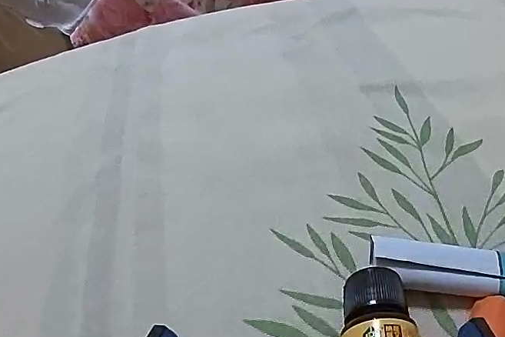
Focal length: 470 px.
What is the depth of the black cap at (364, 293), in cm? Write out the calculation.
Real size ≈ 1.8 cm
Opposite edges: (342, 298), (402, 287)
Apparent size = √((402 − 342)² + (298 − 287)²) = 61 px
Distance = focal length × real size ÷ apparent size = 470 × 1.8 ÷ 61 = 13.9 cm
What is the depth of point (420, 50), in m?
0.277
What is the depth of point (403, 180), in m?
0.198
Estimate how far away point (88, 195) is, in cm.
20.0
